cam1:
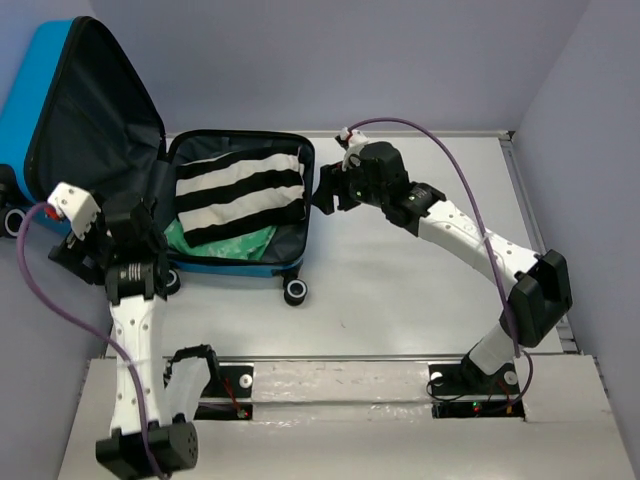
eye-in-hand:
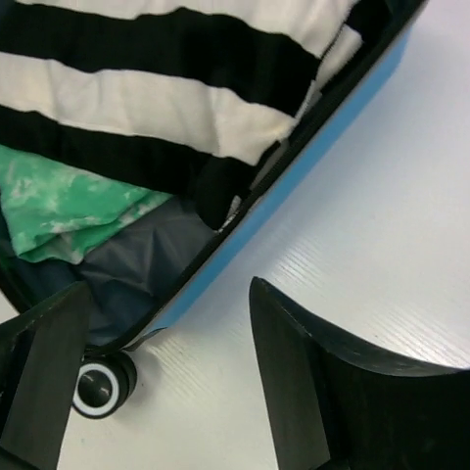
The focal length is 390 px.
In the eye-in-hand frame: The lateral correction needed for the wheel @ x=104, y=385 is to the left.
